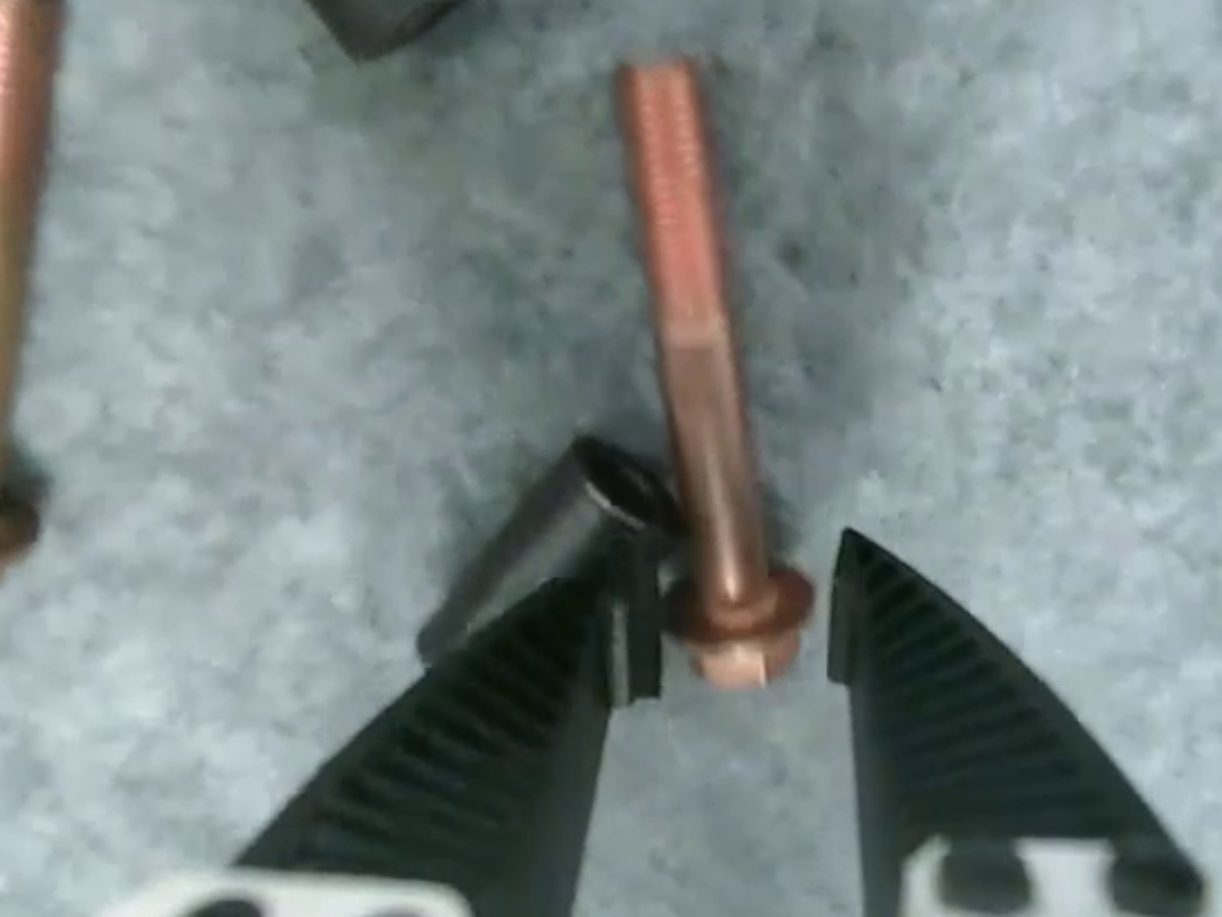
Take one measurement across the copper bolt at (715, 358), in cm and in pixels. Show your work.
Actual span ≈ 7.6 cm
Edge pixels: (685, 60), (749, 686)
Span in the image = √((749 − 685)² + (686 − 60)²) = 629 px
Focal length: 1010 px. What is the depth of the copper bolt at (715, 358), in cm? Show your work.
Distance = focal length × actual span ÷ span in the image = 1010 × 7.6 ÷ 629 = 12.2 cm
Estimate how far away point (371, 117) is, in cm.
12.1
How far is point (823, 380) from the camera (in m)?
0.132
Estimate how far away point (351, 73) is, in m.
0.119
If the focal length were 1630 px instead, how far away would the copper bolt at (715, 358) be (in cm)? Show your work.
Distance = focal length × actual span ÷ span in the image = 1630 × 7.6 ÷ 629 = 19.7 cm
